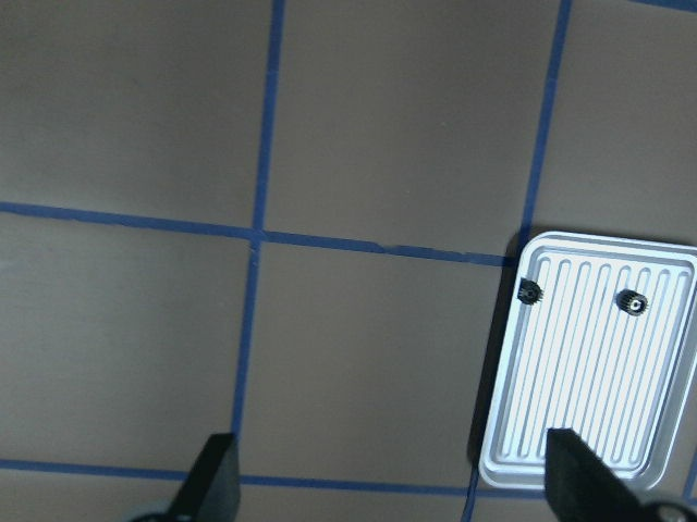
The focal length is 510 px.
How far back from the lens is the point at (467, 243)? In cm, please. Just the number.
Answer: 46
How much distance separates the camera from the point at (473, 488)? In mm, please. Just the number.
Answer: 512
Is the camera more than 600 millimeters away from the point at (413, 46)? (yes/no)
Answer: No
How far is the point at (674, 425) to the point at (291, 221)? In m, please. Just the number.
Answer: 0.43
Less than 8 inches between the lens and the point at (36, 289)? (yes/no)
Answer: No
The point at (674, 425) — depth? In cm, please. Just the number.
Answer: 51
